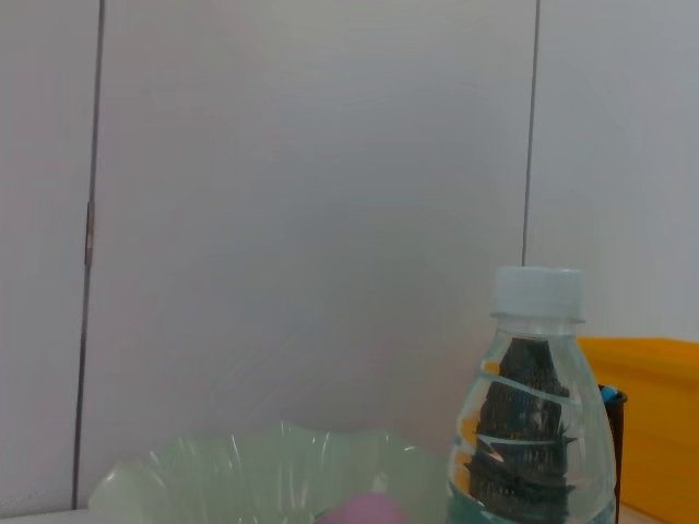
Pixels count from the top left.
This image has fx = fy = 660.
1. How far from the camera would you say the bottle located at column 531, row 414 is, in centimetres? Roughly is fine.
Approximately 23 cm.
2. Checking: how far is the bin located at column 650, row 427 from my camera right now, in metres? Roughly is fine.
Approximately 0.49 m.
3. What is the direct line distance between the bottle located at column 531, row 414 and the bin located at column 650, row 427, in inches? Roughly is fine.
Approximately 12 in.
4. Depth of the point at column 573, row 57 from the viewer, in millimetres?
Approximately 684 mm.
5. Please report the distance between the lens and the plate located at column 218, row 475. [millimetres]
Approximately 428 mm.
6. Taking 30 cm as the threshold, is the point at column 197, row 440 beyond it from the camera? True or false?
True.
